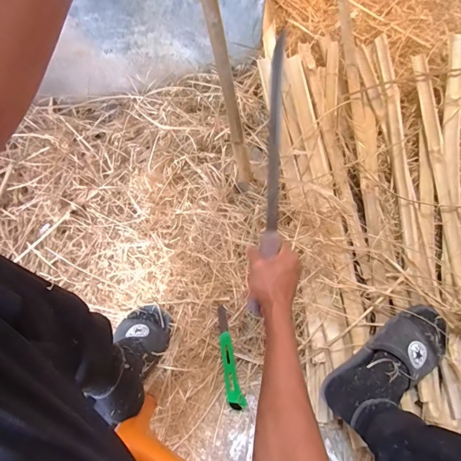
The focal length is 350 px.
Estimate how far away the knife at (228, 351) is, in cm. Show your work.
Edge pixels: (217, 308), (241, 410)
True span across the line of sight: about 20.2 cm
Apparent span = sqrt((241 - 217)^2 + (410 - 308)^2) = 105 px
Distance from the camera = focal length * true span / apparent span = 350 * 20.2 / 105 = 67.3 cm
